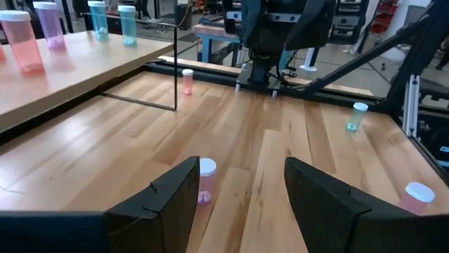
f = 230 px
- the light pink bottle near column 418, row 196 horizontal offset from tool tip: right by 22.0 centimetres
- approach-axis distance from the gripper tips to the light pink bottle near column 418, row 196: 13.0 centimetres
- EE vertical move in image to aim at the light pink bottle near column 418, row 196: down
